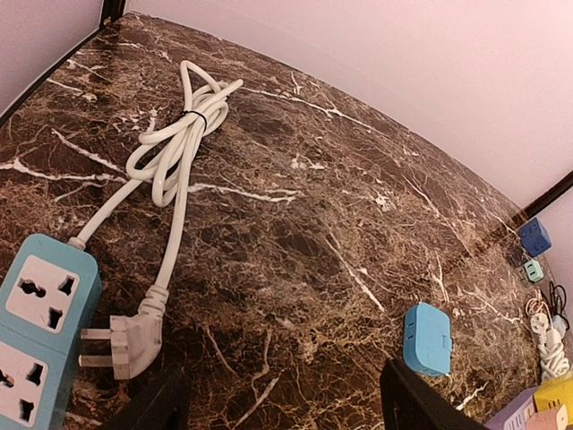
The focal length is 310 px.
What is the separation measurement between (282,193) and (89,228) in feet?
0.554

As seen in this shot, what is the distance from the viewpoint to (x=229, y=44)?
0.418m

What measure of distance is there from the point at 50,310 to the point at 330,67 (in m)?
0.524

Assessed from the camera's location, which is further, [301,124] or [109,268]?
[301,124]

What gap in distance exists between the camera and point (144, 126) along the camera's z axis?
0.252 meters

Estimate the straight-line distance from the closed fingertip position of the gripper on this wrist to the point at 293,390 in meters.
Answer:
0.109

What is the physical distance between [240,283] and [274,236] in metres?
0.054

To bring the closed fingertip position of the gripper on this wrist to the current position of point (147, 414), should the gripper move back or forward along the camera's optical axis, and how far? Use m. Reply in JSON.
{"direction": "back", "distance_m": 0.030}

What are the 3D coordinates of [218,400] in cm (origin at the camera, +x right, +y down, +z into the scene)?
(-3.6, 11.0, 15.8)

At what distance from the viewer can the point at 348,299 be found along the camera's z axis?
0.246 meters

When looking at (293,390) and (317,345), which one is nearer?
(293,390)

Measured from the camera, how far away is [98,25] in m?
0.362

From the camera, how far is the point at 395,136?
48.5cm

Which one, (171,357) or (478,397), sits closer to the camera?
(171,357)

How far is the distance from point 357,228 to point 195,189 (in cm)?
16.2

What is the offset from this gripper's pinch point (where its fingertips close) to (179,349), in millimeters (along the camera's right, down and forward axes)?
(-62, 26, 74)

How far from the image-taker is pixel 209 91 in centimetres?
31.3

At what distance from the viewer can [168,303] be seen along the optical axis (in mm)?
180

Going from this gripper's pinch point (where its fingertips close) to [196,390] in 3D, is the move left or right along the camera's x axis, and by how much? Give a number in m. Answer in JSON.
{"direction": "left", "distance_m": 0.051}

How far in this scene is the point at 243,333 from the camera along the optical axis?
0.628 ft

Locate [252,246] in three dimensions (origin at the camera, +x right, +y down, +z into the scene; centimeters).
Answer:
(-2.1, 2.3, 23.4)

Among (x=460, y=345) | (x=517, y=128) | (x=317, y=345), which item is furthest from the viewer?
(x=517, y=128)

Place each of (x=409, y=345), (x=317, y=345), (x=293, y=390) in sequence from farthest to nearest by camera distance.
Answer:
(x=409, y=345), (x=317, y=345), (x=293, y=390)

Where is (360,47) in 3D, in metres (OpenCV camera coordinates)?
(0.139, -0.287, 0.459)

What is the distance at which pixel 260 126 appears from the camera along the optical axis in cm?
32.5

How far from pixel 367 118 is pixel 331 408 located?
47.7cm

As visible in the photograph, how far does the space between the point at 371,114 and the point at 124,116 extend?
0.395 m
